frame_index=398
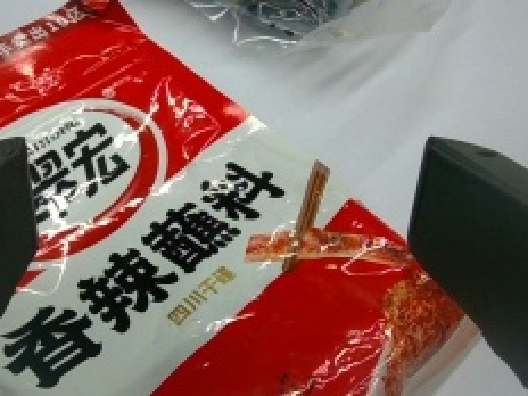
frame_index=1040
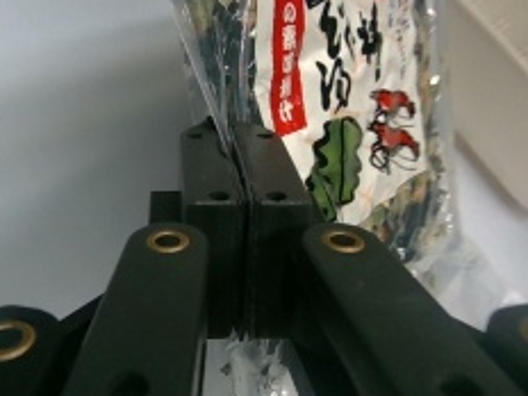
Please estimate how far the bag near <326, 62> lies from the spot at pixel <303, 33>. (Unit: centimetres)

1.2

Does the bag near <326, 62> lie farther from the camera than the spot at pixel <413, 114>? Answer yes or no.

No.

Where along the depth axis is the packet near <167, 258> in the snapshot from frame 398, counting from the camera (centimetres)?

16.2

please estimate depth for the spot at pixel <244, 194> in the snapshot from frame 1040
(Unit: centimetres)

9.2

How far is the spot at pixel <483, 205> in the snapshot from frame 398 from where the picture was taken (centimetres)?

9.0

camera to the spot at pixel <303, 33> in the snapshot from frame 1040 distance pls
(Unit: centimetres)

13.2

